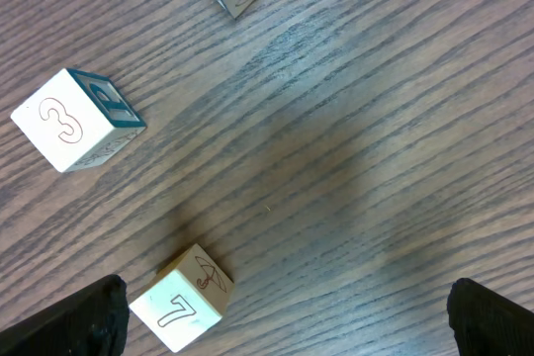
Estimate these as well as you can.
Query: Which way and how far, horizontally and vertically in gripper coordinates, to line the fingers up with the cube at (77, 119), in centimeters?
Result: It's 8.4cm to the left and 4.0cm up in the gripper's frame.
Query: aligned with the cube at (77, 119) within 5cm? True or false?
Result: False.
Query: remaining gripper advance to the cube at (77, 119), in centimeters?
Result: Estimated 4.8cm.
